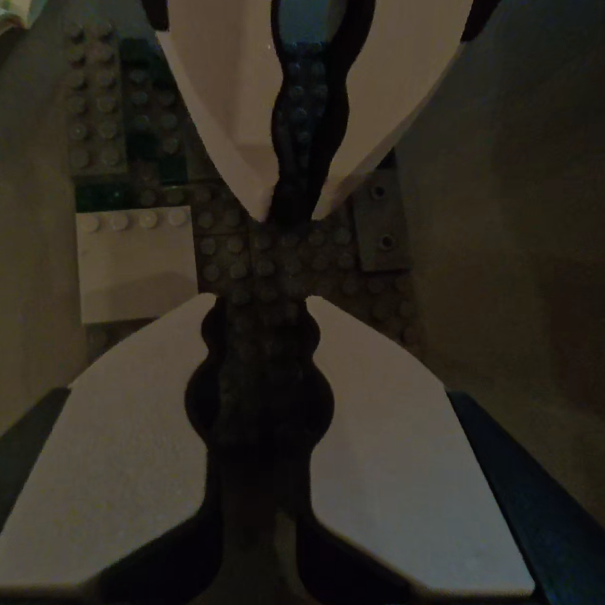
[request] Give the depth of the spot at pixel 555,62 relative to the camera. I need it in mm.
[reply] approx. 198 mm
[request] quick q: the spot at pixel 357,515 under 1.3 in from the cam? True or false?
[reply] false
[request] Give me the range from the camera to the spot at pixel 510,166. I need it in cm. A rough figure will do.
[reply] approx. 18 cm
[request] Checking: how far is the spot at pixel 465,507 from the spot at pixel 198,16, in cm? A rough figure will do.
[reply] approx. 10 cm
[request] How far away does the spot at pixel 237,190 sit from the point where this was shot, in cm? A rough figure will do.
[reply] approx. 14 cm
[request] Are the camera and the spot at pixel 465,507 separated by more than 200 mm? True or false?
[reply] false
